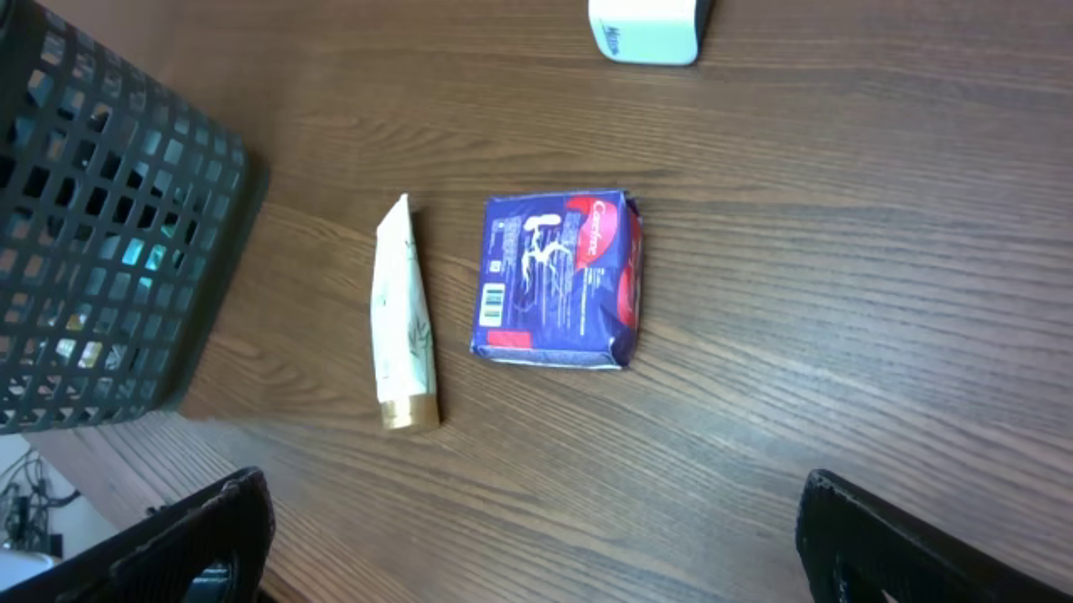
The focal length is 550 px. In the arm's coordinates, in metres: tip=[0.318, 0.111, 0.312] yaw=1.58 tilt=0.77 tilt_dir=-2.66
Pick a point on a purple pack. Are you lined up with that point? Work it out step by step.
Purple pack: pixel (560, 252)
Spot straight below the gripper: (718, 447)
Error right in the image ≈ -0.094 m
Error up in the image ≈ 0.138 m
Image right, in the arm's axes = (cos(yaw), sin(yaw)) = (cos(1.58), sin(1.58)) = (-0.009, 1.000)
Image up, in the arm's axes = (-sin(yaw), cos(yaw)) = (-1.000, -0.009)
Move = error right × image right + error up × image up = -0.094 × (-0.009, 1.000) + 0.138 × (-1.000, -0.009) = (-0.137, -0.095) m
Goal = tip + move = (0.318, 0.111) + (-0.137, -0.095) = (0.181, 0.016) m
Distance to move = √((-0.137)² + (-0.095)²) = 0.167 m
Lined up (within 0.02 m)? 0.167 ≥ 0.02, so no
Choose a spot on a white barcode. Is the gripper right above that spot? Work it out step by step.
White barcode: pixel (493, 292)
Spot straight below the gripper: (718, 447)
Error right in the image ≈ -0.154 m
Error up in the image ≈ 0.115 m
Image right, in the arm's axes = (cos(yaw), sin(yaw)) = (cos(1.58), sin(1.58)) = (-0.009, 1.000)
Image up, in the arm's axes = (-sin(yaw), cos(yaw)) = (-1.000, -0.009)
Move = error right × image right + error up × image up = -0.154 × (-0.009, 1.000) + 0.115 × (-1.000, -0.009) = (-0.114, -0.155) m
Goal = tip + move = (0.318, 0.111) + (-0.114, -0.155) = (0.204, -0.044) m
Distance to move = √((-0.114)² + (-0.155)²) = 0.192 m
Lined up (within 0.02 m)? 0.192 ≥ 0.02, so no
